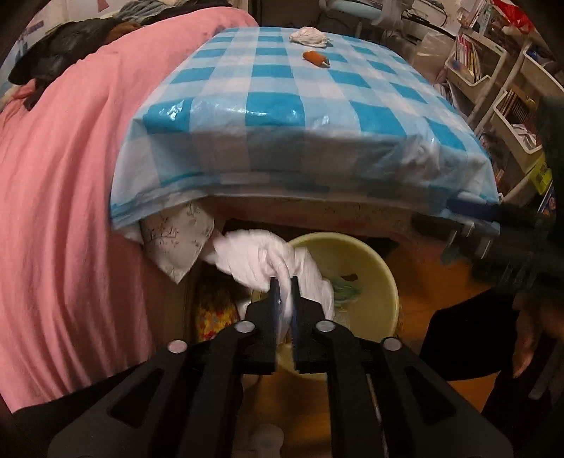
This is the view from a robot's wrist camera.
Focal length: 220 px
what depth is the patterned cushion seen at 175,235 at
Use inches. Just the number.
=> 9.9
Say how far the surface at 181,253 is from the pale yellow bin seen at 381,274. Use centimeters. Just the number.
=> 29.6
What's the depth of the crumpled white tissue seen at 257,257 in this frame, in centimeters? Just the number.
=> 13.9
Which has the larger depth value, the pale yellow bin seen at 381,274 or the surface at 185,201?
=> pale yellow bin seen at 381,274
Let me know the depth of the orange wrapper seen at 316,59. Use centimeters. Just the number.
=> 25.9
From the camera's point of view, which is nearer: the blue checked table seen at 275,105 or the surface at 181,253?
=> blue checked table seen at 275,105
